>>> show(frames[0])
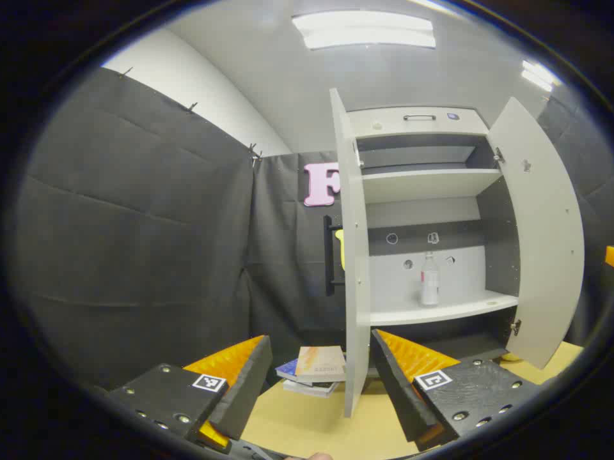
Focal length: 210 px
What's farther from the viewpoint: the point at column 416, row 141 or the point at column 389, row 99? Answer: point at column 389, row 99
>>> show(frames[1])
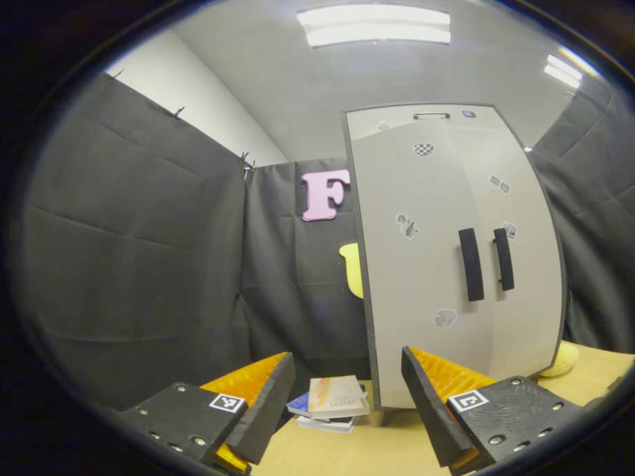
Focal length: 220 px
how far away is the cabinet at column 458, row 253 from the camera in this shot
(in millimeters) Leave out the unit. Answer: 385
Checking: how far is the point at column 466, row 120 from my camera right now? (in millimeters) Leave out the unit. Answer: 466
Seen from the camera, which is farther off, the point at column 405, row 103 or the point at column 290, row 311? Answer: point at column 290, row 311
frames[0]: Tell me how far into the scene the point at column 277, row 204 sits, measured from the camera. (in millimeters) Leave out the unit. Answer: 1259
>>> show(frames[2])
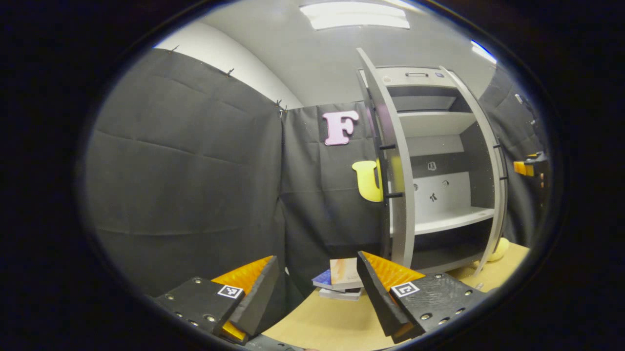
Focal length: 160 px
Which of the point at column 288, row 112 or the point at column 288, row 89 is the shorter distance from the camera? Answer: point at column 288, row 112
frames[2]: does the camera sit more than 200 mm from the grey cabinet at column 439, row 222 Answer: Yes.
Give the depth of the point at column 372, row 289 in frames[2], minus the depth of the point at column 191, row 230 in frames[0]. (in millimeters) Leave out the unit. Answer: -767
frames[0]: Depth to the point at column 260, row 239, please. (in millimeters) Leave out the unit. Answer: 1181
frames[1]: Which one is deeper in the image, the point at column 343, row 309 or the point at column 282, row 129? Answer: point at column 282, row 129
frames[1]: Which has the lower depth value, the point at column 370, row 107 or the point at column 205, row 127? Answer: point at column 370, row 107
